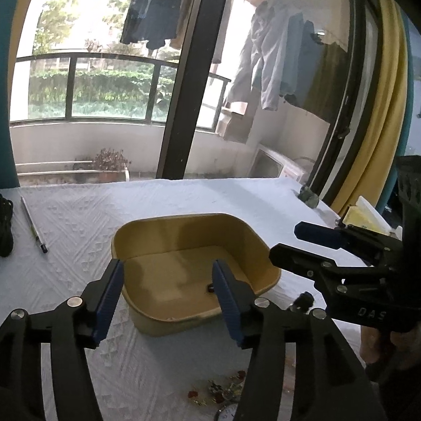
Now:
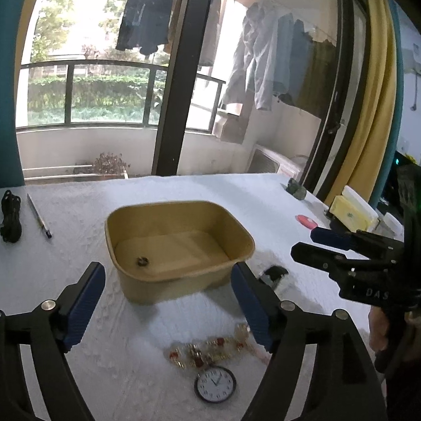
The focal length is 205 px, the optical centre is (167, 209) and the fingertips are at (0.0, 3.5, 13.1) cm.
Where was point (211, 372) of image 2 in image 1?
[231, 407]
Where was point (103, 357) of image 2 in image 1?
[113, 398]
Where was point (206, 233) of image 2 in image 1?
[223, 249]
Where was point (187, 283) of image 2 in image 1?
[205, 312]
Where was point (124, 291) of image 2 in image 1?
[134, 321]
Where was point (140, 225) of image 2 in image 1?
[150, 241]
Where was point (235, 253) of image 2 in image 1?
[256, 274]
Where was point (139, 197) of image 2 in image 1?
[146, 202]
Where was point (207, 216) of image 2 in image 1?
[225, 231]
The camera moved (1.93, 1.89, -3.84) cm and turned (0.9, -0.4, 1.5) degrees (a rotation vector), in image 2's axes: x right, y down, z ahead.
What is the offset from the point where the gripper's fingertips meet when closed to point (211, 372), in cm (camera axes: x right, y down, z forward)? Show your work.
Match in image 1: (231, 407)
Lens distortion: too large to triangulate
Depth by eye ≈ 14.0 cm
Right of the camera ≈ 4.0 cm
Down from the camera ≈ 14.9 cm
From the fingertips = (right, down, depth) - fingertips = (4.0, 14.9, 14.0) - (0.0, 3.5, 13.1) = (4.0, 11.4, 0.9) cm
Between the fingers? no
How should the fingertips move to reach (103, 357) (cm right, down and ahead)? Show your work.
Match in image 1: (113, 398)
Lens distortion: too large to triangulate
Depth by eye ≈ 14.2 cm
Right of the camera ≈ -5.8 cm
Down from the camera ≈ 13.4 cm
From the fingertips = (right, down, depth) - fingertips = (-5.8, 13.4, 14.2) - (0.0, 3.5, 13.1) = (-5.8, 9.9, 1.1) cm
Between the fingers? no
